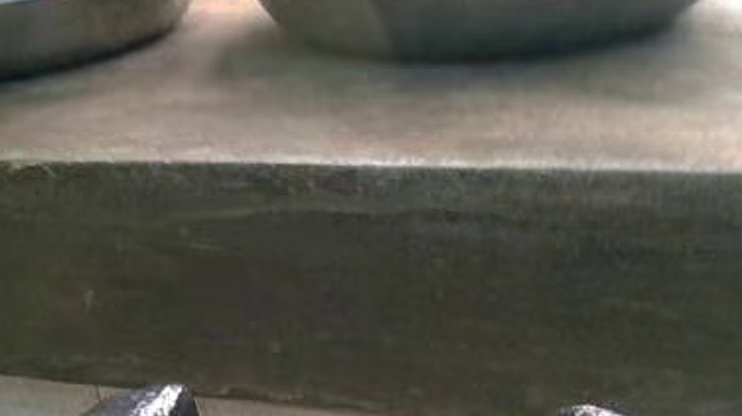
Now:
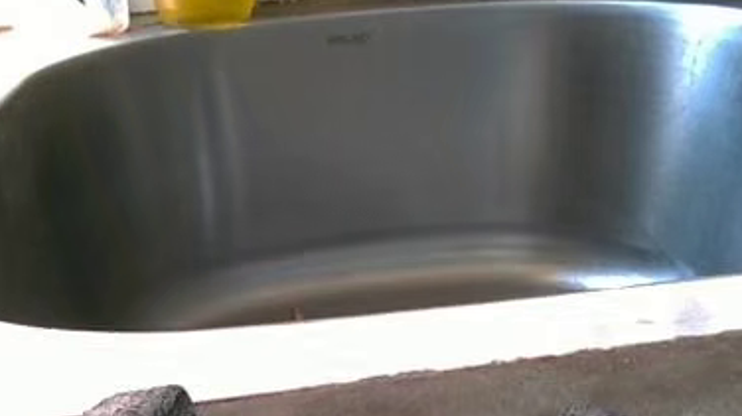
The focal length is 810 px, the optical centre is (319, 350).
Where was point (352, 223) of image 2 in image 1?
out of view
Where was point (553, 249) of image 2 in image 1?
out of view
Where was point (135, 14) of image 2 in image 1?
out of view
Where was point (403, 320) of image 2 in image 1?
out of view
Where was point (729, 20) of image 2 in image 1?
out of view
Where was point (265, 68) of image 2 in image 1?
out of view
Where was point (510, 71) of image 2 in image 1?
out of view
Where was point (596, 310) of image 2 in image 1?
out of view
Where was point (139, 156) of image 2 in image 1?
out of view
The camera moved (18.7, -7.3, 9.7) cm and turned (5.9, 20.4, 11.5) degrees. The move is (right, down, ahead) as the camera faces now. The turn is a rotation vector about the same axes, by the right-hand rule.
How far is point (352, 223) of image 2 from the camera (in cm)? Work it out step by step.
Match in image 1: out of view, so can't triangulate
Estimated depth: about 62.0 cm
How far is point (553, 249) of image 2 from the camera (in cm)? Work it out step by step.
Match in image 1: out of view, so can't triangulate
Estimated depth: about 60.5 cm
